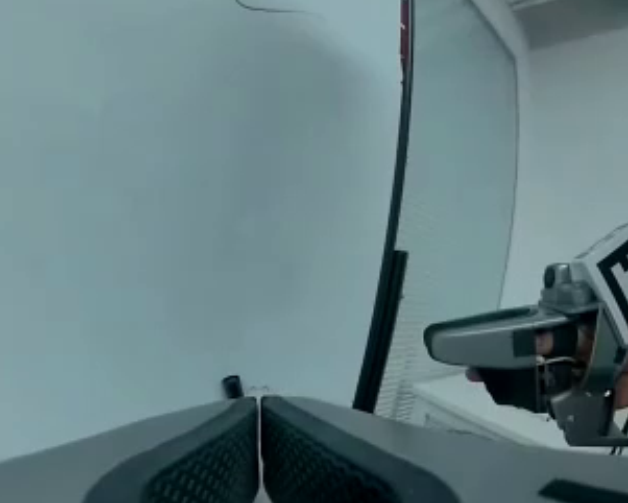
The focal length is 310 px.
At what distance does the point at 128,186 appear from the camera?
221mm

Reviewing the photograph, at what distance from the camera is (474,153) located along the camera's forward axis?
1277 mm

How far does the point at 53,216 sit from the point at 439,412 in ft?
3.73

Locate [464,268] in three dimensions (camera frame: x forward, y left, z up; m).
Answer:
(1.280, -0.620, -0.068)

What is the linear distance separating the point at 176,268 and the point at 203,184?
0.08m

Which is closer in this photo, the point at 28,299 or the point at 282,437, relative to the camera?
the point at 282,437

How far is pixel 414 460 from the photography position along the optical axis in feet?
0.23

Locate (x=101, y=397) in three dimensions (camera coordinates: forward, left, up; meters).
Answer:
(0.216, 0.178, -0.129)

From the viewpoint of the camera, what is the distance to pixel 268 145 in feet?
0.99

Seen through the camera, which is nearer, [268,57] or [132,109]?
[132,109]

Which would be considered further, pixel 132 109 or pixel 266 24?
pixel 266 24

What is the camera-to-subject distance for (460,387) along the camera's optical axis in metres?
1.07

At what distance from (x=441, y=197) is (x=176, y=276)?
3.491 ft

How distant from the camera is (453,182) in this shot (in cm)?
117.5

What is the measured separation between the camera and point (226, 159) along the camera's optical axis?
0.28m

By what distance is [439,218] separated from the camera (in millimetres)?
1121

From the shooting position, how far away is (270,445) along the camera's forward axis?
0.314 ft

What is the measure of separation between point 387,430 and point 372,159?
1.198 ft

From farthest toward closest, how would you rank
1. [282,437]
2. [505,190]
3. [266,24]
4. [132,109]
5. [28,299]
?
[505,190] > [266,24] > [132,109] > [28,299] > [282,437]

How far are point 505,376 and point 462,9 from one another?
1632mm

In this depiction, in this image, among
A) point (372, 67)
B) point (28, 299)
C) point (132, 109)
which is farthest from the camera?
point (372, 67)

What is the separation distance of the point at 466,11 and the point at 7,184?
180.0 centimetres

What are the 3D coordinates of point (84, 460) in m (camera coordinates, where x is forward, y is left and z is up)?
(0.055, 0.053, -0.052)
